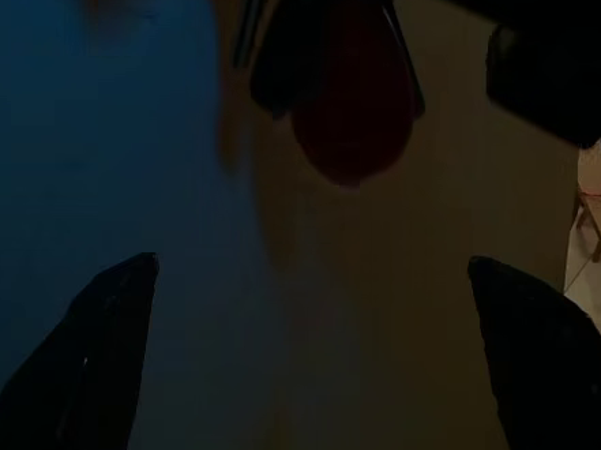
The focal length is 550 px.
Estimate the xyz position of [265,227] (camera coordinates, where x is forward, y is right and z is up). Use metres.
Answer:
(0.203, -0.013, -0.001)

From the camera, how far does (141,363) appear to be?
10.0 cm

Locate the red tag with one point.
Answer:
(353, 100)

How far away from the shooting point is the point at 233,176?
189 millimetres

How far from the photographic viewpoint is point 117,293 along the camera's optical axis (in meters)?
0.087

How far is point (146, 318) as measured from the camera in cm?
10.1

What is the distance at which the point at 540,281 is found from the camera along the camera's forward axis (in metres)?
0.098

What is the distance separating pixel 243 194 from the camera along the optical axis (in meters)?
0.193

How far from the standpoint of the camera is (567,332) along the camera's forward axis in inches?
3.18

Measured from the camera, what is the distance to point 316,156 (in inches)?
6.81
